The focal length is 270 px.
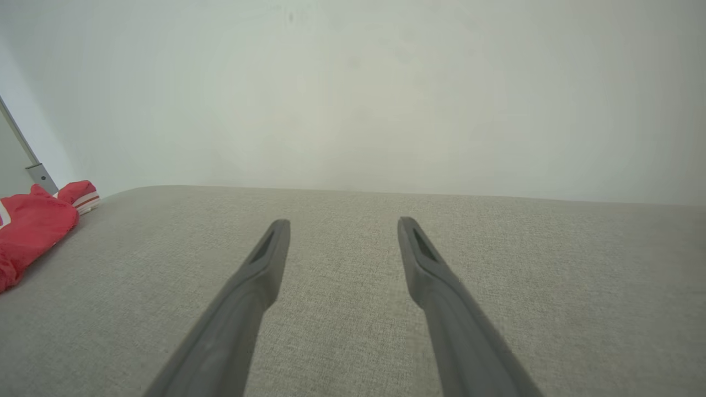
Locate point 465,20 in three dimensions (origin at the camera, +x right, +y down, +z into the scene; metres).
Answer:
(0.159, -0.285, 0.384)

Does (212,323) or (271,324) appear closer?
(212,323)

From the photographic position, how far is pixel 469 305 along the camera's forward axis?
0.071m

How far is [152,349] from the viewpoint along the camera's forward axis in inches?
7.02

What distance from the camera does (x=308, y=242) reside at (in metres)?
0.268

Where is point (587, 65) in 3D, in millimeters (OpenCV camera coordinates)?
(321, -210, 360)

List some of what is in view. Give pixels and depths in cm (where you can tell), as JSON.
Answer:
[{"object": "garment", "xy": [33, 226]}, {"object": "pale wall", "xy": [353, 100], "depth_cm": 48.5}]

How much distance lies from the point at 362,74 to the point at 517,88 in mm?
243

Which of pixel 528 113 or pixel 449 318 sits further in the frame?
pixel 528 113

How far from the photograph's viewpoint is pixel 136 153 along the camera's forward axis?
72.4 cm

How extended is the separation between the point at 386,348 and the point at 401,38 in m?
0.445

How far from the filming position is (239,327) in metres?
0.066

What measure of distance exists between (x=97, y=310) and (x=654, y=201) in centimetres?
70.9

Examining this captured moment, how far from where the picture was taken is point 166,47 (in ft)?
1.828

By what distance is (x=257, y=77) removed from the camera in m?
0.524

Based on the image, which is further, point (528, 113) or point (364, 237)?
point (528, 113)

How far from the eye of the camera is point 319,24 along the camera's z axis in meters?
0.448

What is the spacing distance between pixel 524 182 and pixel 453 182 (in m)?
0.113
